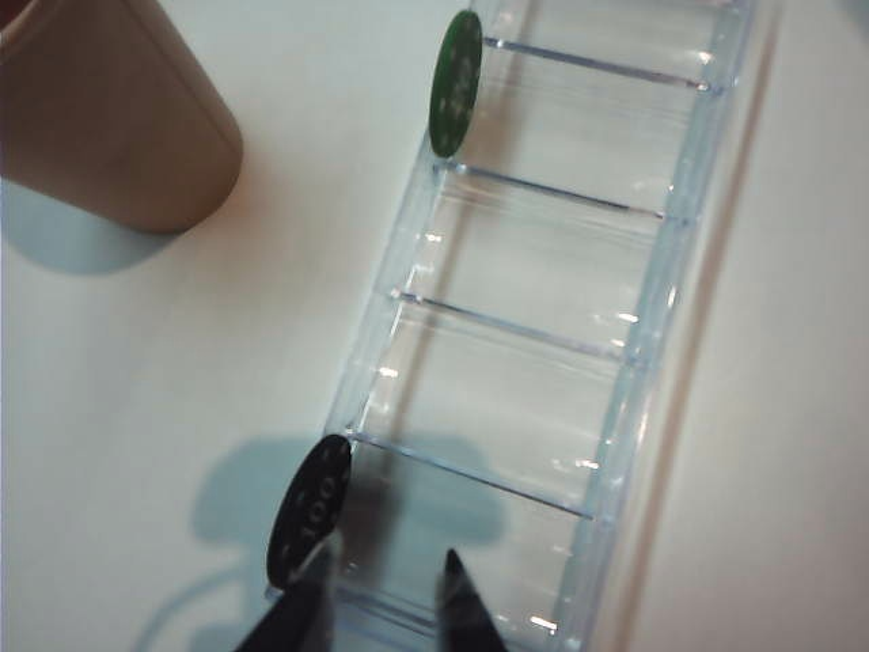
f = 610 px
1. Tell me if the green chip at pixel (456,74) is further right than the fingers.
Yes.
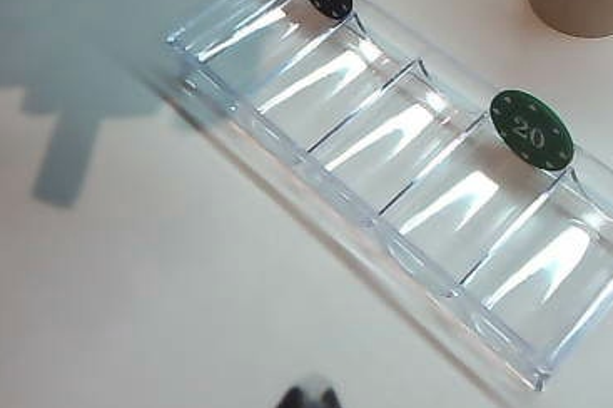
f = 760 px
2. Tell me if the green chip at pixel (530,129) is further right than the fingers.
Yes.
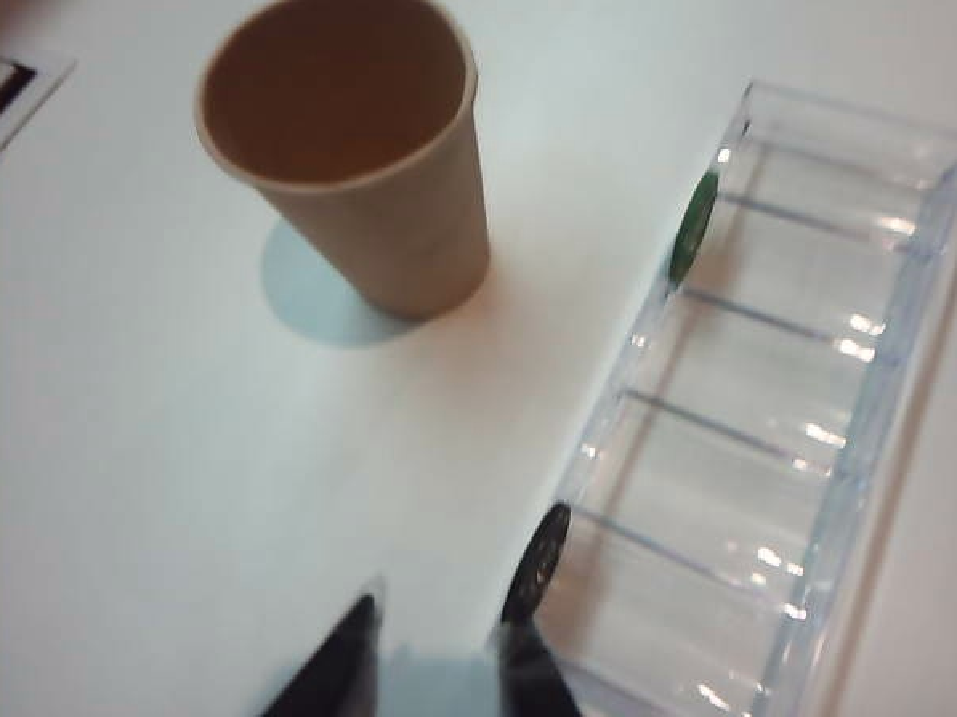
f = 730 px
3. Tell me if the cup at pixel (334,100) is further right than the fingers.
No.
